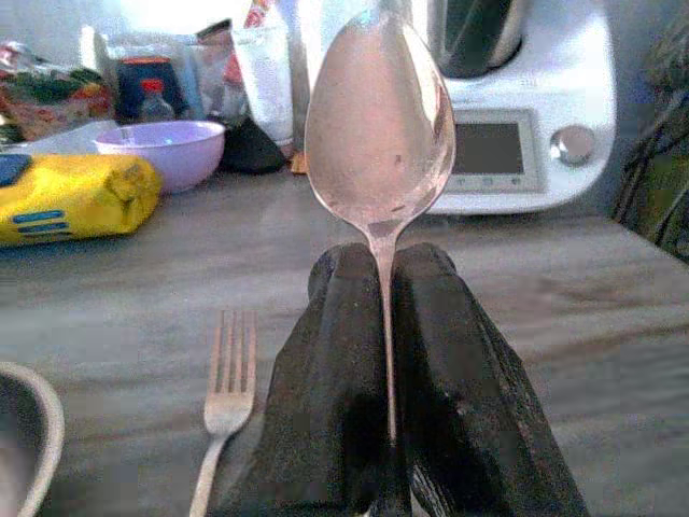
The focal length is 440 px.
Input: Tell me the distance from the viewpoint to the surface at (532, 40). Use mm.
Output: 425 millimetres
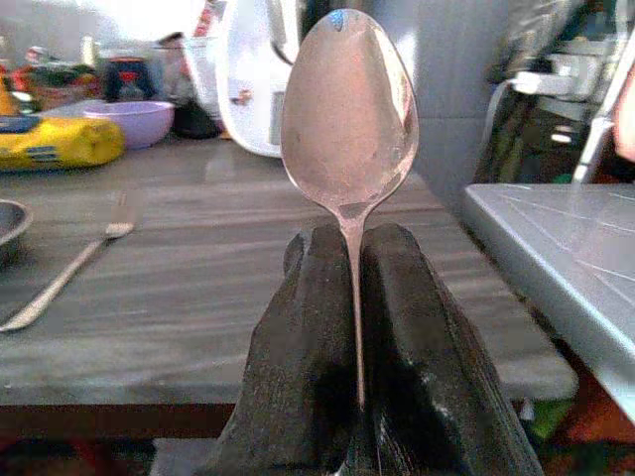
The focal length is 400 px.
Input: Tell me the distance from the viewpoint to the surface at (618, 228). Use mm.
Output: 380 millimetres
